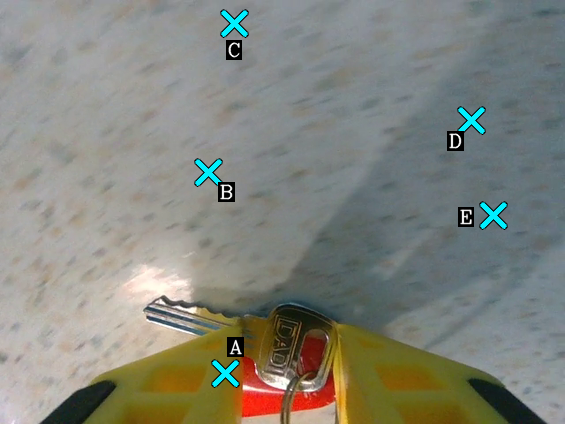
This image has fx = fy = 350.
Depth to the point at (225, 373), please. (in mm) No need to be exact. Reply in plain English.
That's 68 mm.

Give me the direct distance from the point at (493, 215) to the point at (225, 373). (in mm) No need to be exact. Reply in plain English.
Close to 74 mm.

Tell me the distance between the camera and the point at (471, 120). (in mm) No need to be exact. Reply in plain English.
81 mm or so.

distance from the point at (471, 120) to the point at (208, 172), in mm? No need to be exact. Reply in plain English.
Looks like 64 mm.

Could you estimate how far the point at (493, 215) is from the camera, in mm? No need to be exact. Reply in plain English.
About 86 mm.

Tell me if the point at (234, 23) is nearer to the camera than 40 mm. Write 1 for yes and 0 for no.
0

